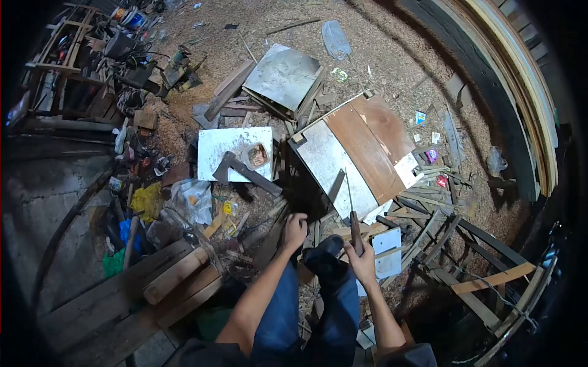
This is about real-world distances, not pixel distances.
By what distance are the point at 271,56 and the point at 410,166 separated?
854 millimetres

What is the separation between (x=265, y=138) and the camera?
738mm

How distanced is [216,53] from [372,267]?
1.532 meters

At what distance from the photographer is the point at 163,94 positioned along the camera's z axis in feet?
3.004

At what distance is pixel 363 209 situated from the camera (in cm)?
66.3

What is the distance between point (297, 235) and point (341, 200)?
0.782 ft

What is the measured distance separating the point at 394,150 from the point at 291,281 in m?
0.586

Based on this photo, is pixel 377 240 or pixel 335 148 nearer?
pixel 335 148

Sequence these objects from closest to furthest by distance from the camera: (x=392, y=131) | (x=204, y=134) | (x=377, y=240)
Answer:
1. (x=392, y=131)
2. (x=204, y=134)
3. (x=377, y=240)

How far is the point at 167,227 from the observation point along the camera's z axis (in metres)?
1.036

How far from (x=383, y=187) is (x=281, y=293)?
50.8 cm

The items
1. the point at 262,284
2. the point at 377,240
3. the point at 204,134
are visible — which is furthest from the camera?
the point at 377,240

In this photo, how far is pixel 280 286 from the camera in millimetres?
512

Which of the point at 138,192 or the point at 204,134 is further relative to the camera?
the point at 138,192

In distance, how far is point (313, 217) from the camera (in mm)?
1079

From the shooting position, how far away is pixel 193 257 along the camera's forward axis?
106.6cm

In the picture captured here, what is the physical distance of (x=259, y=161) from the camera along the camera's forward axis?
745 millimetres

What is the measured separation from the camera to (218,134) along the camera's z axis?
0.751 meters

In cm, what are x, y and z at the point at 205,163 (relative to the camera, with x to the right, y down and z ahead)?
(-36.9, -9.0, 76.8)

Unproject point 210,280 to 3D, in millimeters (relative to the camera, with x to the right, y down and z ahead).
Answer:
(-540, 655, 1084)

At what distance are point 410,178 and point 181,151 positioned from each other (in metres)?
1.350

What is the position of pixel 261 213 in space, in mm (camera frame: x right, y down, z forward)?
(-168, 181, 1121)

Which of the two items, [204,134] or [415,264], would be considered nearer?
[204,134]
